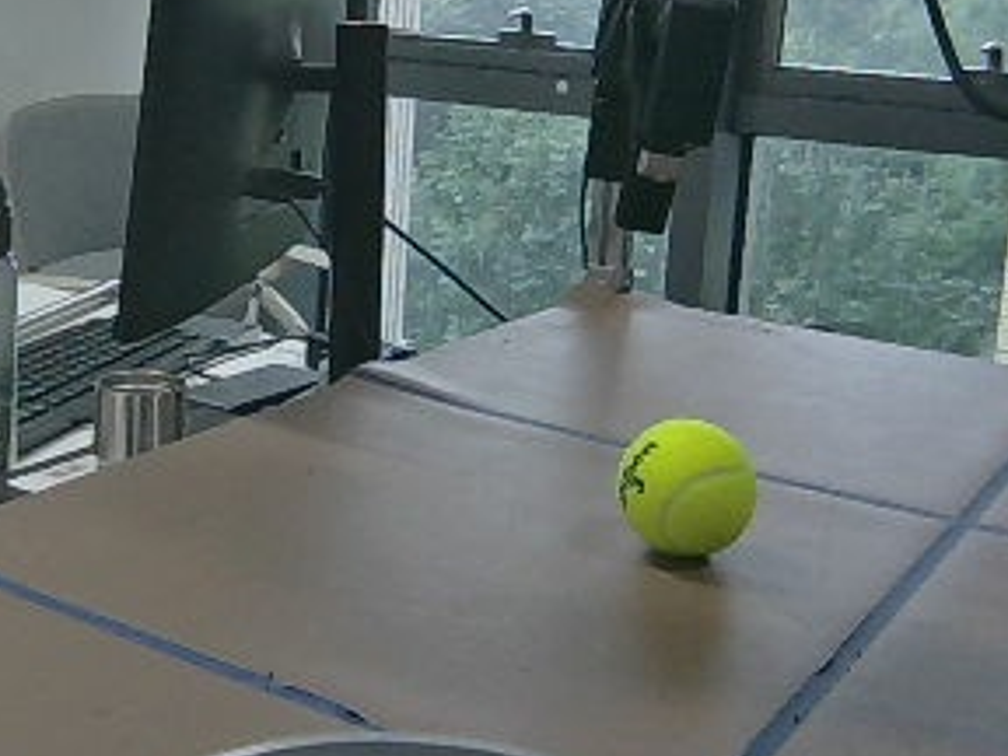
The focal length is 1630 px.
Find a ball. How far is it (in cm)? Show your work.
Position in the image: (684, 470)
Edge pixels: (617, 488), (754, 488)
Apparent size = 754 - 617 = 137 px
Real size ≈ 6.5 cm
Distance from the camera = focal length * real size / apparent size = 1630 * 6.5 / 137 = 77.3 cm
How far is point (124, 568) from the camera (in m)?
0.760
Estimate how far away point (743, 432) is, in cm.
102.8
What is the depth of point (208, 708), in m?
0.627
